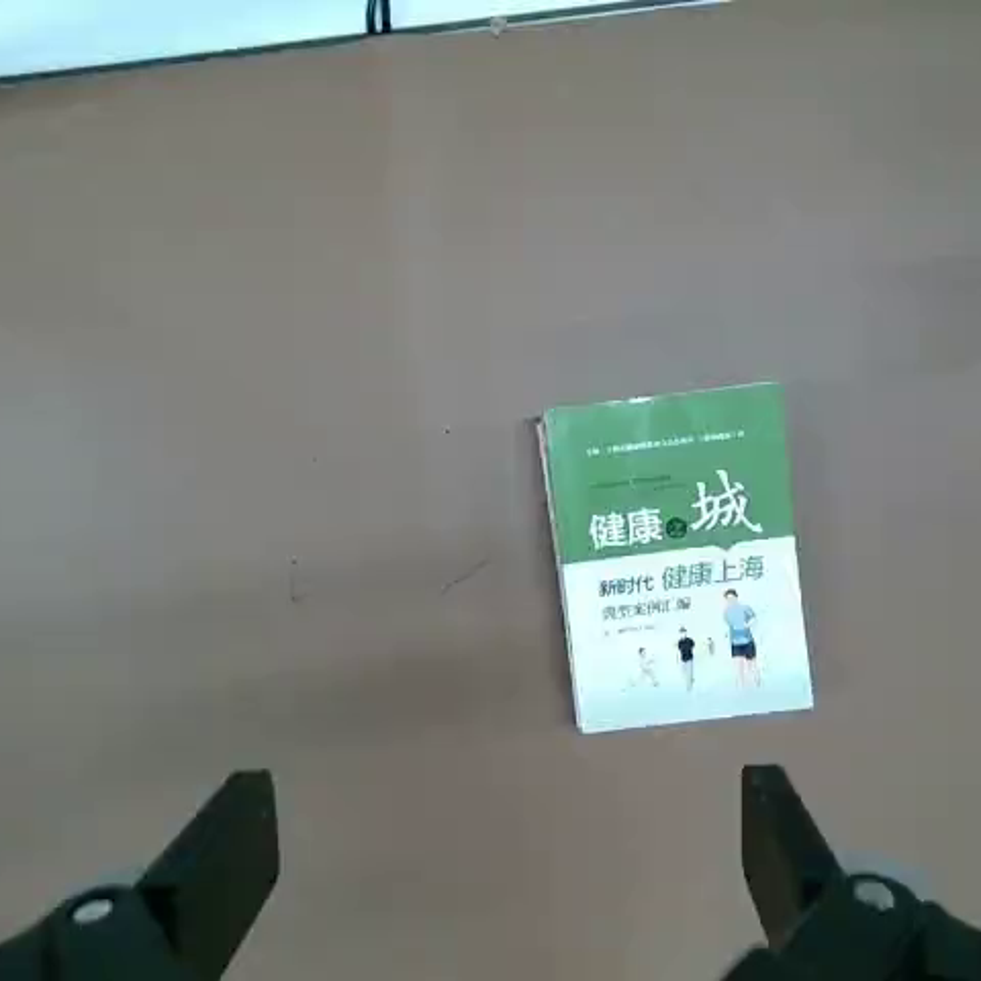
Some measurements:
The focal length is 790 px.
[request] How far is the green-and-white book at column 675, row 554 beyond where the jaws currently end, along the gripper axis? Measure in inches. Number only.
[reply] 16.6
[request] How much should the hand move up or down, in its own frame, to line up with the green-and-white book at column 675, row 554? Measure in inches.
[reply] 1.5 down
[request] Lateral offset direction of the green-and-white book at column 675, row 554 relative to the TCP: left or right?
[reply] right
